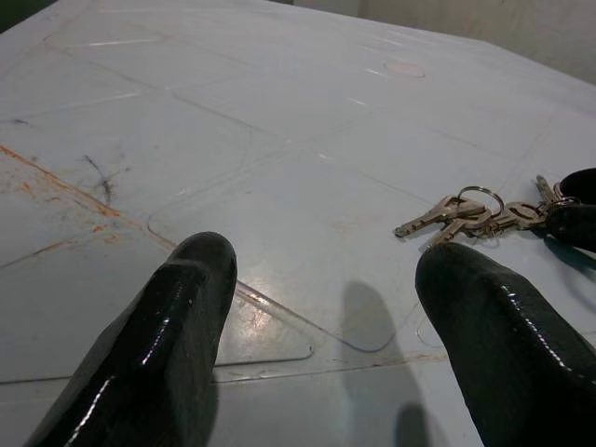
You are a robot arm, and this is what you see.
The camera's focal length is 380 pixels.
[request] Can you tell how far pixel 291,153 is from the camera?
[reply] 8.8 in
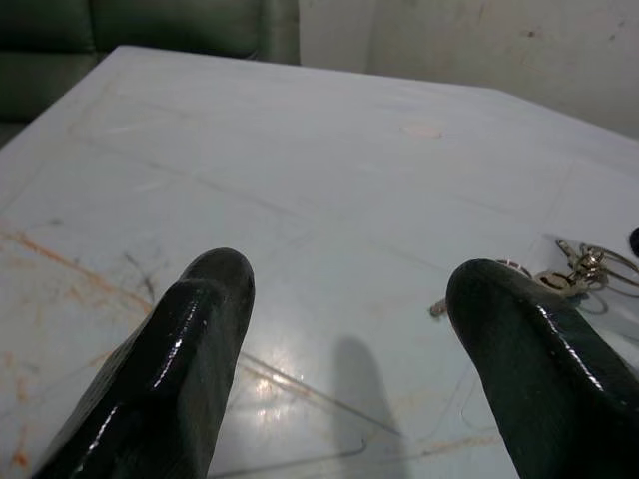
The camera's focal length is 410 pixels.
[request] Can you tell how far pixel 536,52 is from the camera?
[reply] 34.9 in
